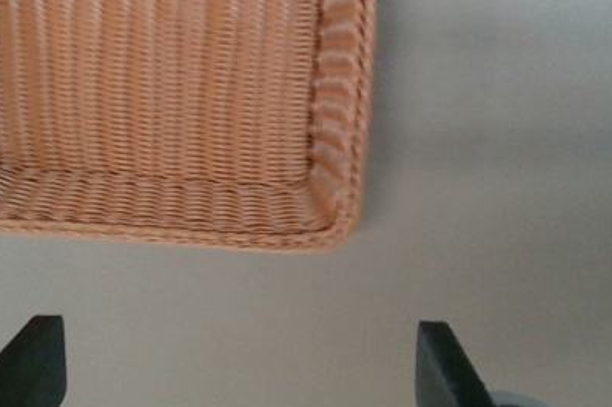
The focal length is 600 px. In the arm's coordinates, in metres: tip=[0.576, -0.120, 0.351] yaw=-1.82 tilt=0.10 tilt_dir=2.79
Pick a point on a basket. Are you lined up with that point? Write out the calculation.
Basket: pixel (125, 74)
Going straight down, the gripper lands at: (271, 124)
Offset right in the image ≈ -0.120 m
Offset up in the image ≈ 0.045 m
Image right, in the arm's axes = (cos(yaw), sin(yaw)) = (cos(-1.82), sin(-1.82)) = (-0.247, -0.969)
Image up, in the arm's axes = (-sin(yaw), cos(yaw)) = (0.969, -0.247)
Move = offset right × image right + offset up × image up = -0.120 × (-0.247, -0.969) + 0.045 × (0.969, -0.247) = (0.073, 0.105) m
Target = tip + move = (0.576, -0.120) + (0.073, 0.105) = (0.649, -0.015) m
Length of the move = √(0.073² + 0.105²) = 0.128 m
Lined up (within 0.02 m)? 0.128 ≥ 0.02, so no
